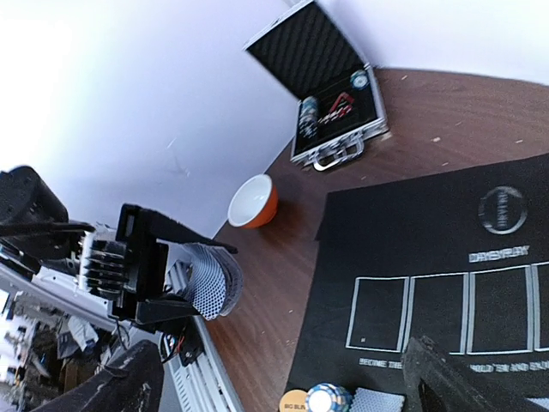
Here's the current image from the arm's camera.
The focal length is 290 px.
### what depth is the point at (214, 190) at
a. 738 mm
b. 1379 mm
a

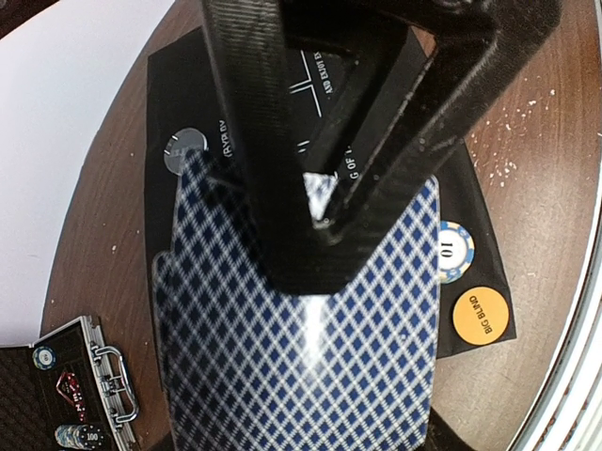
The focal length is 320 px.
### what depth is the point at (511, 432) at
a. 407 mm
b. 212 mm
b

